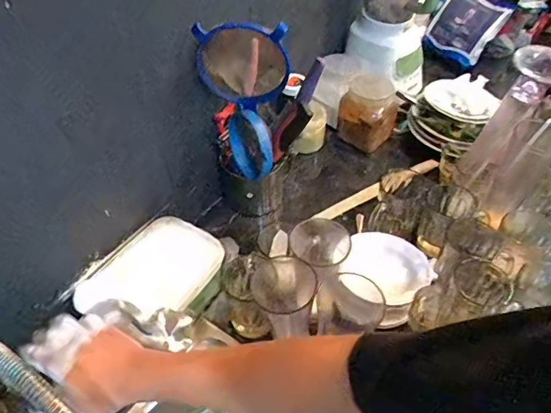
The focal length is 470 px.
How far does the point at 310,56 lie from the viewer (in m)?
1.126

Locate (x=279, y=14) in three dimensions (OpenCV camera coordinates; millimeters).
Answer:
(10, -436, 1072)

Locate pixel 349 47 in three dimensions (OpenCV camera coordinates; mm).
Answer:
(162, -347, 1027)

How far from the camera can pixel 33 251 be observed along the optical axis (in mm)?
698

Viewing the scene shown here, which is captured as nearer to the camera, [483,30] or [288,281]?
[288,281]

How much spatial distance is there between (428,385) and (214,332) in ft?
1.356

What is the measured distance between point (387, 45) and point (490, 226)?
467 millimetres

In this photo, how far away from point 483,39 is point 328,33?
0.432 metres

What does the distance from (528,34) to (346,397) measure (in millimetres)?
1218

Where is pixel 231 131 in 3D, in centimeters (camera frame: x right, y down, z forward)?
(-7.4, -12.4, 78.1)

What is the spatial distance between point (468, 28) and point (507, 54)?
0.571ft

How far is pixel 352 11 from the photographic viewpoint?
981mm

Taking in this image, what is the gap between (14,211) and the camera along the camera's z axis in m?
0.679

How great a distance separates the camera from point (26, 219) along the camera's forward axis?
0.692 meters

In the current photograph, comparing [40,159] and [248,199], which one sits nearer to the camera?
[40,159]

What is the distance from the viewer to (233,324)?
2.287 feet

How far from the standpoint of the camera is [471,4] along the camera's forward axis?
1156mm

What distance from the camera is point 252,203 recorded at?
2.799 ft

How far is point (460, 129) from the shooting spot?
0.937m

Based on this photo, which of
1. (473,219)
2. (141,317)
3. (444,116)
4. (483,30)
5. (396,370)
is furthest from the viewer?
(483,30)

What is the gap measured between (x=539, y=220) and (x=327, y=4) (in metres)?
0.589

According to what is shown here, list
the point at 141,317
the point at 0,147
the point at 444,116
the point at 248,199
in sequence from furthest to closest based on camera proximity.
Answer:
the point at 444,116, the point at 248,199, the point at 0,147, the point at 141,317

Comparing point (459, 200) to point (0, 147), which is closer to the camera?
point (0, 147)
